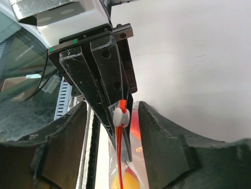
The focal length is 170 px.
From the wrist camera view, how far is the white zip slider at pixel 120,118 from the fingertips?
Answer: 0.6 in
